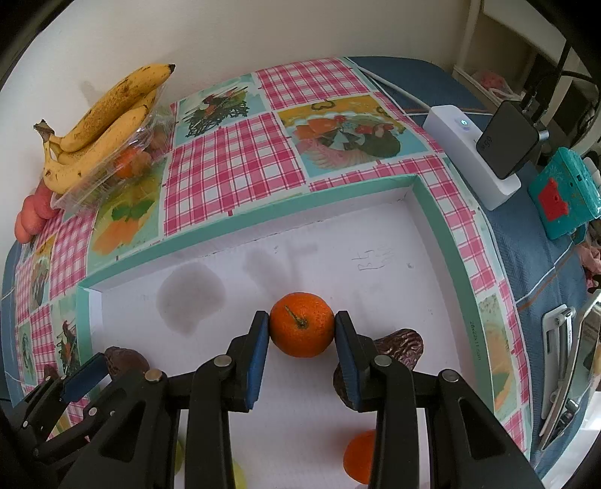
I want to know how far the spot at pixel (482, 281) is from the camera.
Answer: 5.4 in.
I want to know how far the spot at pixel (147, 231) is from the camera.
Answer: 6.7 in.
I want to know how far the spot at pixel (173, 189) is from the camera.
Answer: 7.2 in.
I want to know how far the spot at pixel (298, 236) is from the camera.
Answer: 6.1 in.
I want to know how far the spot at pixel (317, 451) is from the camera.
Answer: 4.4 in.
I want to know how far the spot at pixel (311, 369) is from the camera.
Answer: 5.1 in.
